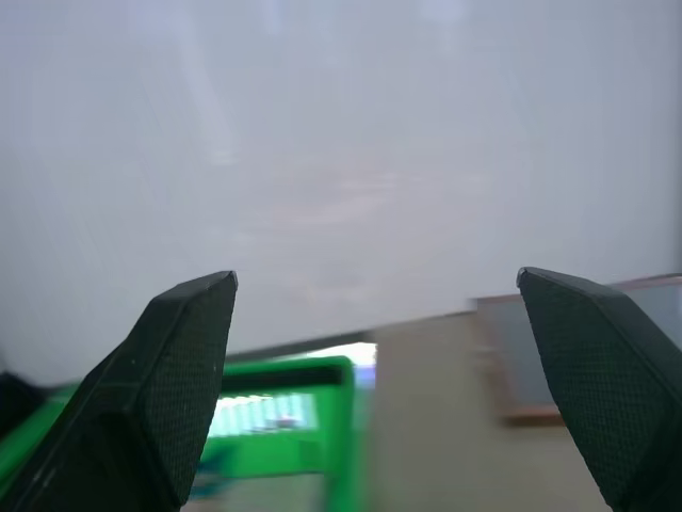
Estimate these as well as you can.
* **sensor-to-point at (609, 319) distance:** 7.1 cm
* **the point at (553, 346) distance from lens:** 8.7 cm
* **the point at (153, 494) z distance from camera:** 6.5 cm
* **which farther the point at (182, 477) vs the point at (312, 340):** the point at (312, 340)
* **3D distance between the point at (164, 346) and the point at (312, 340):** 57.2 cm
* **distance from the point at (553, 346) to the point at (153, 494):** 8.0 cm
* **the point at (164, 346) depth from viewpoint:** 6.5 cm
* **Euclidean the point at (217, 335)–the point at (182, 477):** 2.8 cm
